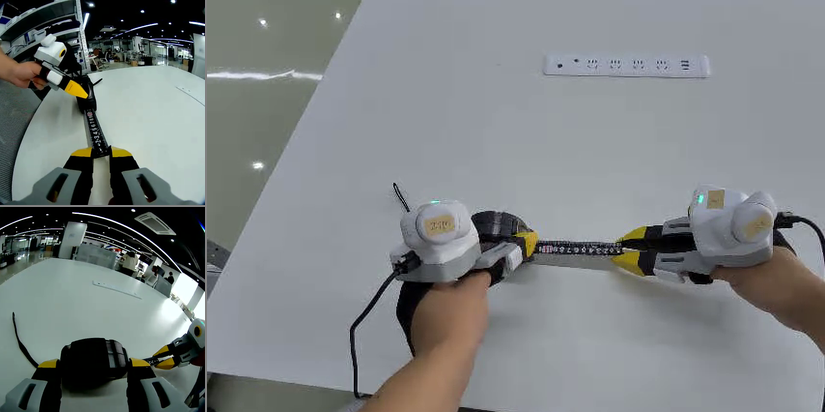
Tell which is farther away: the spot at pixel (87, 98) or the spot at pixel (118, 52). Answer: Looks like the spot at pixel (118, 52).
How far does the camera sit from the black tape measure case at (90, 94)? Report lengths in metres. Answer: Depth: 0.20 m.
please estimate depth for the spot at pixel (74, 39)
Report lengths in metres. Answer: The spot at pixel (74, 39) sits about 1.21 m away.
